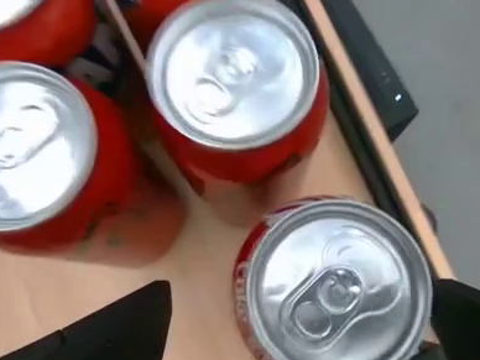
> Check whether the silver Diet Coke can near <334, 280> sits less than 2.4 cm away from the jaw tips. Write 1 for yes and 0 for no.
1
> State whether the red can near <31, 172> appears left or right of the gripper.
I'm going with left.
> What's the approach distance from the fingertips to the red can near <31, 172> (cm)?
About 2.5 cm along the axis.
